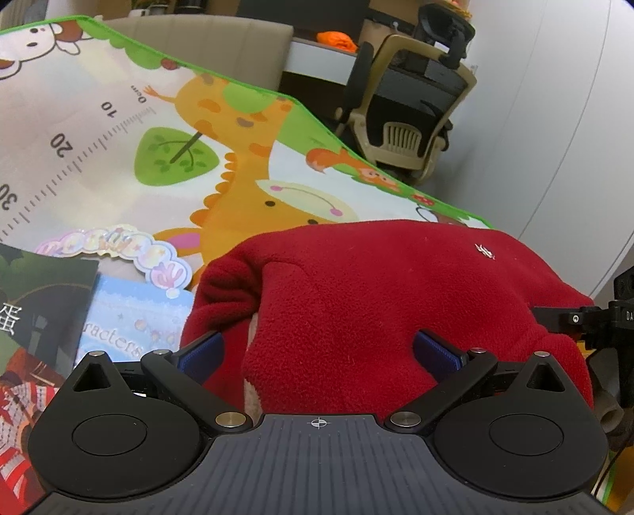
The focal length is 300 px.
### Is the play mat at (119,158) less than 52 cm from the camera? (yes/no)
yes

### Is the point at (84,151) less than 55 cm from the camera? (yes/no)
yes

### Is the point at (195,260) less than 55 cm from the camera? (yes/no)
yes

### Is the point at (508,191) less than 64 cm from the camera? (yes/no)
no

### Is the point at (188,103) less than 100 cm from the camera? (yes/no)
yes

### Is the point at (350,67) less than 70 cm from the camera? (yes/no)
no

